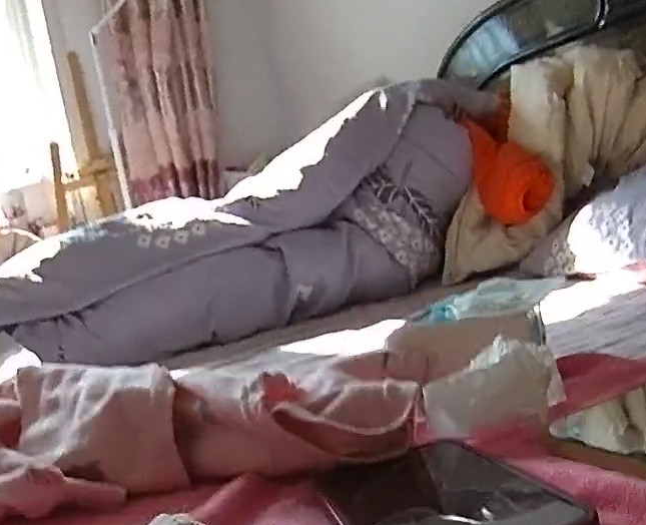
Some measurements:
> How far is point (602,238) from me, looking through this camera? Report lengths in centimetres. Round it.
91 cm
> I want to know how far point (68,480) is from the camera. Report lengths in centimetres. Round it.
38 cm
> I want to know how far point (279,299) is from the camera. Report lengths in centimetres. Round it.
111 cm
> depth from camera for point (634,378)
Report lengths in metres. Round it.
0.41 m
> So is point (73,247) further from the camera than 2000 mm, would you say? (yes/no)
no
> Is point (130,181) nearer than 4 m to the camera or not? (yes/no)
yes
